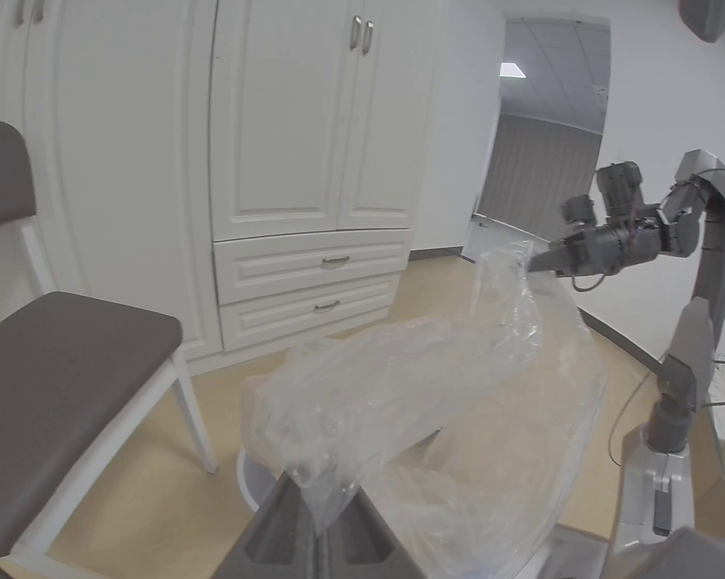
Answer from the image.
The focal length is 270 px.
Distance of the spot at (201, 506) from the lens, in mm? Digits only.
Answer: 398
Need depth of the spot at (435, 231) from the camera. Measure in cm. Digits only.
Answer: 225.9
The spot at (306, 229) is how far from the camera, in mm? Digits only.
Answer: 789
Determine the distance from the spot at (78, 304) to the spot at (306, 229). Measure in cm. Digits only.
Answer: 61.3
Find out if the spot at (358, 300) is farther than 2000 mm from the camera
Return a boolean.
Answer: False
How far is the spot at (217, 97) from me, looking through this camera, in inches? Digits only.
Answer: 18.7
